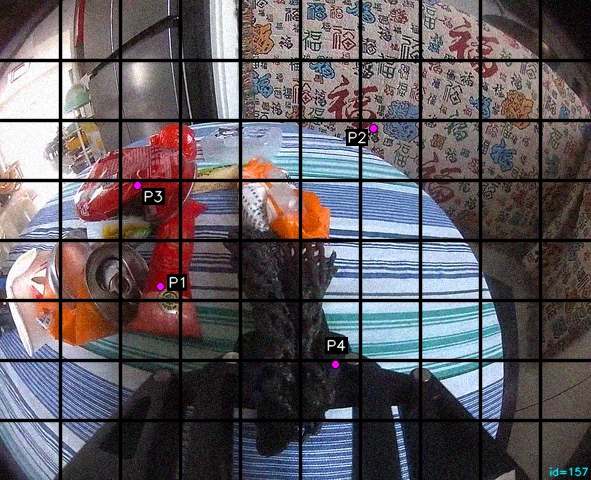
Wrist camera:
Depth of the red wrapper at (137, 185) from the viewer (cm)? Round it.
Roughly 10 cm.
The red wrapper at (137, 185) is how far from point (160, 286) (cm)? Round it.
I get 6 cm.
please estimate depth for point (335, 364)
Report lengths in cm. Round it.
Its depth is about 8 cm.
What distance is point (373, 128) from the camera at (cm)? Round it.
Roughly 45 cm.
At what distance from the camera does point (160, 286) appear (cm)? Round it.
Its depth is about 11 cm.
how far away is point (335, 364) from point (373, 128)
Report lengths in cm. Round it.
Somewhere around 53 cm.
